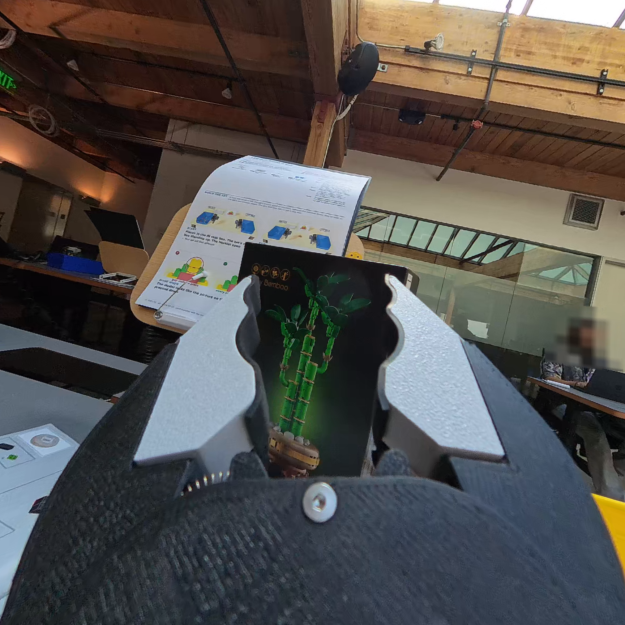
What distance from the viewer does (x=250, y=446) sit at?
0.250 feet

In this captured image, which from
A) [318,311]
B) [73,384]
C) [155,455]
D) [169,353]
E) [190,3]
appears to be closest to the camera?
[155,455]

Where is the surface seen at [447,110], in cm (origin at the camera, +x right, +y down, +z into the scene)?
(156.9, -234.4, 318.0)

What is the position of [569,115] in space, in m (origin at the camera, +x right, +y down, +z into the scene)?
(2.387, -1.839, 2.507)

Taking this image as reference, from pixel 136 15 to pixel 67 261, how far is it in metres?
2.900

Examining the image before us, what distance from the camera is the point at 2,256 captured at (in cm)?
203.8

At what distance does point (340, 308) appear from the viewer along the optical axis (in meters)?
0.276

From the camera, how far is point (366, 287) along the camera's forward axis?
0.867 ft

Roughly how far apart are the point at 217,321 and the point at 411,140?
15.283 ft

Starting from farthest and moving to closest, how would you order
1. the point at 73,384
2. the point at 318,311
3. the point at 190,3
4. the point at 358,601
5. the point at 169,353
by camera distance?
the point at 190,3 → the point at 73,384 → the point at 318,311 → the point at 169,353 → the point at 358,601

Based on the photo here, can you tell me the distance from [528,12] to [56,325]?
4912 millimetres

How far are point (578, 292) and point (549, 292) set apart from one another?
1.205 ft

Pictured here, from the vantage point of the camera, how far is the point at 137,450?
0.214ft

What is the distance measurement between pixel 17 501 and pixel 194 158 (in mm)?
5753

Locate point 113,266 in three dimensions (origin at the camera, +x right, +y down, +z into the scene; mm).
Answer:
(-1389, -332, 2097)

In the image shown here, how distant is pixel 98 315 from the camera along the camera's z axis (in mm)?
3444

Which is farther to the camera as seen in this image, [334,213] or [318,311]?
[334,213]

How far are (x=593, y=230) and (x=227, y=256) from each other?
5.075 metres

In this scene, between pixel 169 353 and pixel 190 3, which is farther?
pixel 190 3

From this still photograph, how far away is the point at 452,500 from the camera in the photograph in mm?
51

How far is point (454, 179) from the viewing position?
3.826 meters

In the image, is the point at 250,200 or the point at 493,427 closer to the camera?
the point at 493,427

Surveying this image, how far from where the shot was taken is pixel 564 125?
116.39 inches
